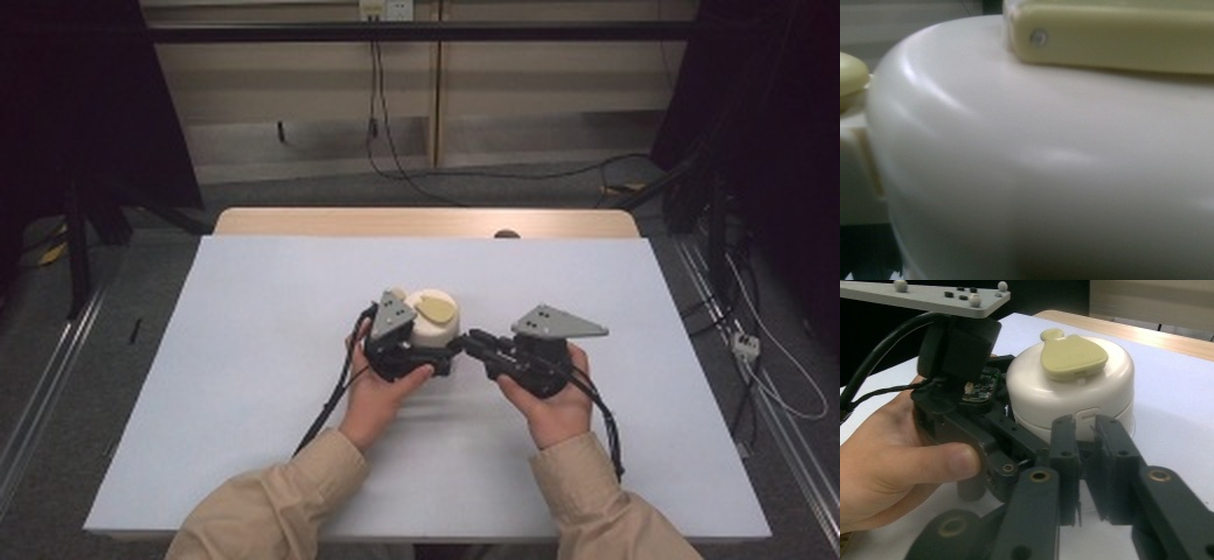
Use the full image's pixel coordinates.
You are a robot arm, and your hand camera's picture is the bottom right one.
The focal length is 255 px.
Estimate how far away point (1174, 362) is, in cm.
34.8
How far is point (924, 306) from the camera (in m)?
0.111
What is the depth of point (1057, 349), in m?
0.144
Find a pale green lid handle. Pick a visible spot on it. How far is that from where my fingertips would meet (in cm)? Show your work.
Where the fingertips would meet: pixel (1081, 434), depth ≈ 11.2 cm
Pale green lid handle: pixel (1072, 356), depth ≈ 13.5 cm
Forward = object depth − fingertip depth = 13.5 − 11.2 = 2.3 cm
Right of the fingertips ≈ -0.3 cm
Down from the fingertips ≈ -4.0 cm
Distance = √(forward² + right² + down²) = √(2.3² + (-0.3)² + (-4.0)²) = 4.6 cm
